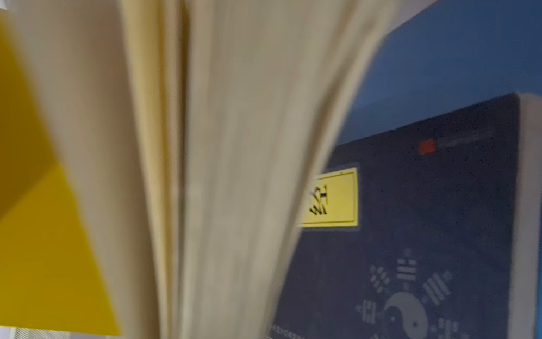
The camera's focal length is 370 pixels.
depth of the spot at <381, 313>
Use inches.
7.3 in, roughly.
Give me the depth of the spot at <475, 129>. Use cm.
Maybe 16.3 cm.
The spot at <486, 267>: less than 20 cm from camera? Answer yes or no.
Yes
